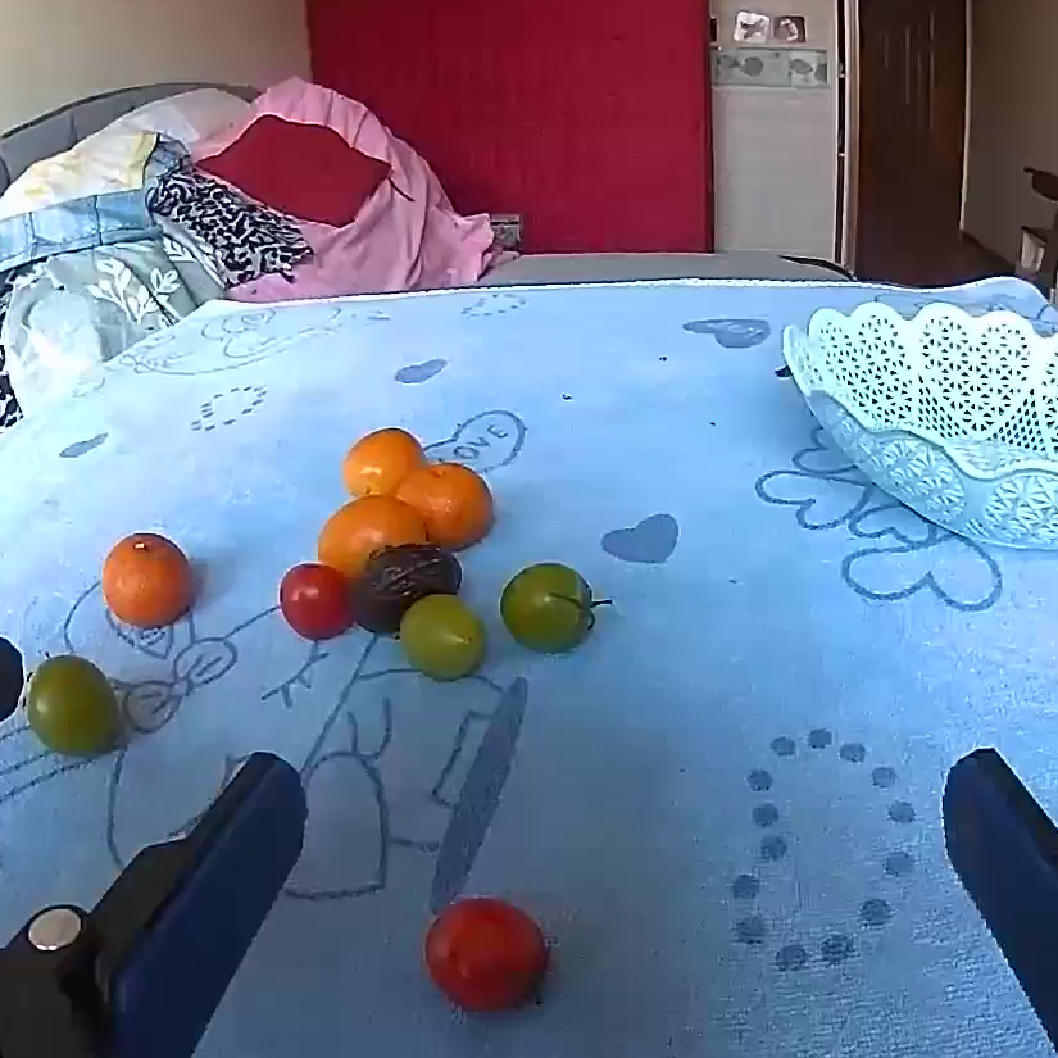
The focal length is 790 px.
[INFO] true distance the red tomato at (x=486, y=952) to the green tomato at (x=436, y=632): 11.4 cm.
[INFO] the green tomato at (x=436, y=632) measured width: 2.9 cm.
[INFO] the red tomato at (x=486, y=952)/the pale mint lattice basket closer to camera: The red tomato.
